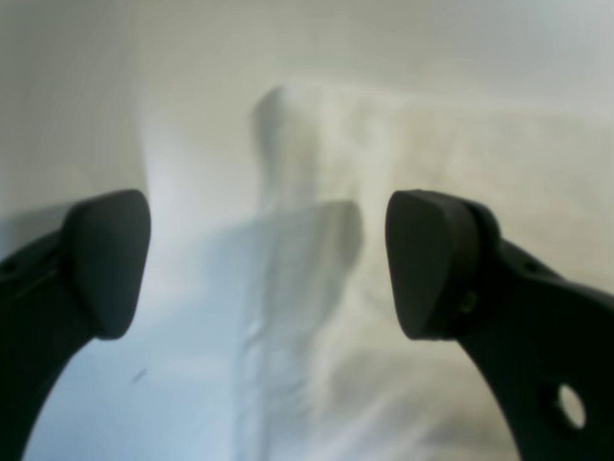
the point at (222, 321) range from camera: 115 mm
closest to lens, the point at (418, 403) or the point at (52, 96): the point at (52, 96)
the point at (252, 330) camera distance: 118 mm
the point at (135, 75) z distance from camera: 105 mm
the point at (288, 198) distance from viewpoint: 119 mm
